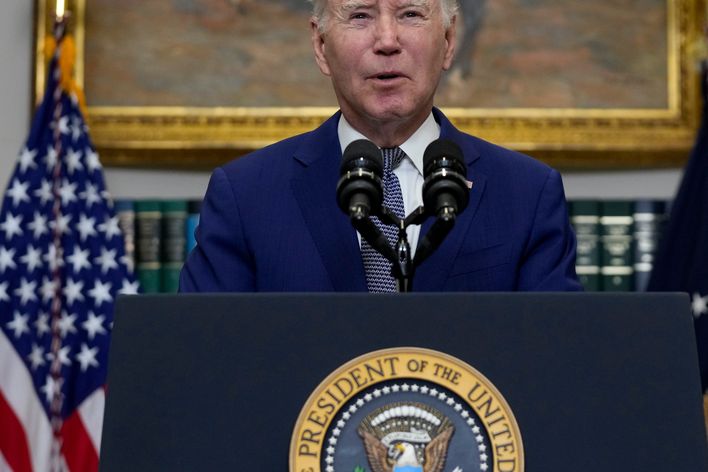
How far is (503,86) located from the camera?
8.41 m

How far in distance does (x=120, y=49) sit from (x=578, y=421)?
19.9 feet

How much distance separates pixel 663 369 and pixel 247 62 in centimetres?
598

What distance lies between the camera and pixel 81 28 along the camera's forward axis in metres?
8.28

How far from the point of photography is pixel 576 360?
2509 millimetres

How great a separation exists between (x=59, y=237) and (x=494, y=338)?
5.24m

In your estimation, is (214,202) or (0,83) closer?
(214,202)

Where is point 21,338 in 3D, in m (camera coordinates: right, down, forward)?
(-1.22, 0.37, 7.54)

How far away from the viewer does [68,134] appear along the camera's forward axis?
7.81 meters

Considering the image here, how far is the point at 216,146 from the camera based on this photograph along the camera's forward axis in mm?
8183

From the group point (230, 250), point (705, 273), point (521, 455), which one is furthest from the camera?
point (705, 273)

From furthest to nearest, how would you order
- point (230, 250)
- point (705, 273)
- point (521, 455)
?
point (705, 273) → point (230, 250) → point (521, 455)

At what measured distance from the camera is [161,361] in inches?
99.4

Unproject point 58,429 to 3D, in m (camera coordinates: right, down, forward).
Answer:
(-1.06, 0.69, 7.36)

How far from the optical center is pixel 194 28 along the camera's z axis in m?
8.40

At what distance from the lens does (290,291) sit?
3.13 meters

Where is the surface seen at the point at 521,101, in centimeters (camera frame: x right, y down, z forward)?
(69, -55, 840)

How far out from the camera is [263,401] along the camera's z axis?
2.46 metres

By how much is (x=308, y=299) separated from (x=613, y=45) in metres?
6.13

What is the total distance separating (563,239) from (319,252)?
48 cm

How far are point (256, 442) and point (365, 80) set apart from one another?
1.42m

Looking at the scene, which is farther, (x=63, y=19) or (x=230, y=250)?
(x=63, y=19)

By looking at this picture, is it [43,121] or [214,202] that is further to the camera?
[43,121]
